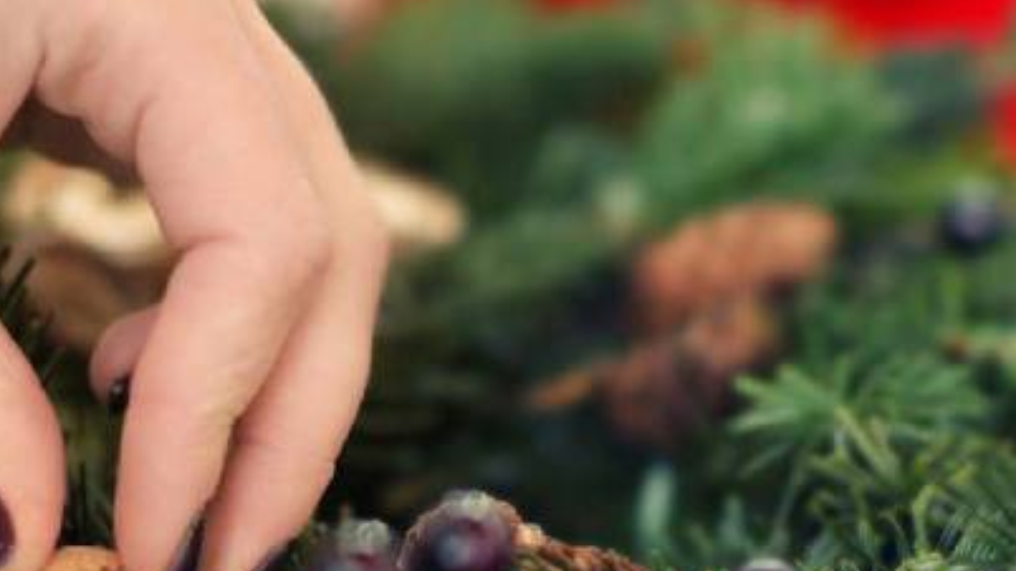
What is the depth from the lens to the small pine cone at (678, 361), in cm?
53.5
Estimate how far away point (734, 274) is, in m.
0.57
